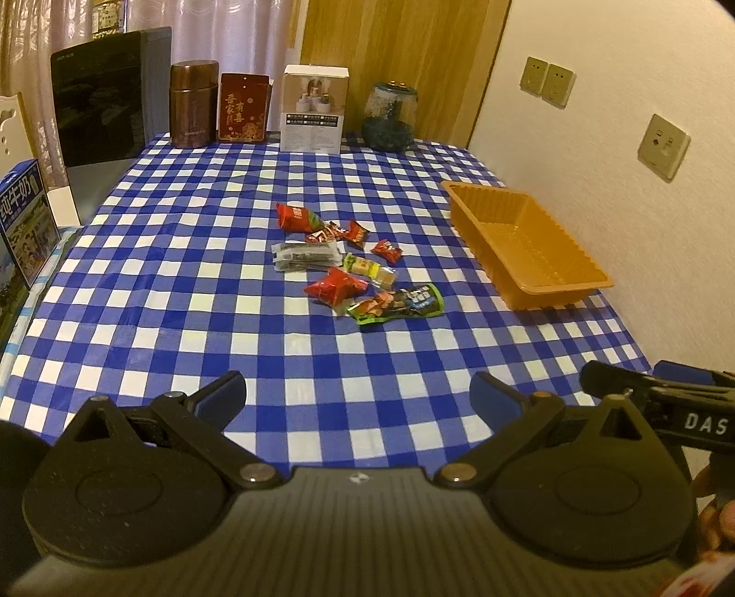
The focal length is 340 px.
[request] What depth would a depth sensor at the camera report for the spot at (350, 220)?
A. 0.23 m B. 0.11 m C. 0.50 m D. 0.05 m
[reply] C
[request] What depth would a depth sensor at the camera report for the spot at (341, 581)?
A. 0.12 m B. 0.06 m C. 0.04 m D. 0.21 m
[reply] C
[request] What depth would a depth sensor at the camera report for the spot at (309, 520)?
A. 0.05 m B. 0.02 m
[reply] A
